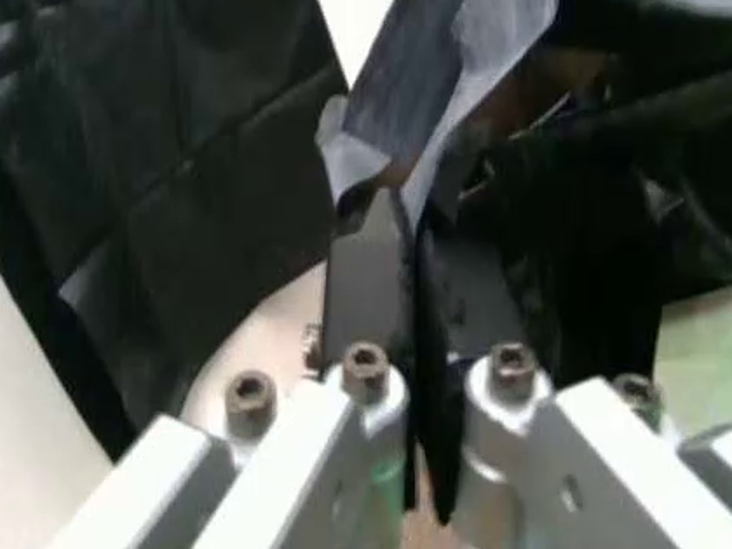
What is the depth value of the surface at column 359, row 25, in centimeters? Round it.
63 cm.
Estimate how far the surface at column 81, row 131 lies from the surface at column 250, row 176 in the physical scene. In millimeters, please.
140 mm.
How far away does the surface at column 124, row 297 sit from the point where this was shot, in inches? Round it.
16 in.
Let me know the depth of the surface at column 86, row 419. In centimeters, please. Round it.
42 cm.
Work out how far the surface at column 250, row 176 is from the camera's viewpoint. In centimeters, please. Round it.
48 cm.
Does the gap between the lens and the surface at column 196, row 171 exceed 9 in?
Yes.
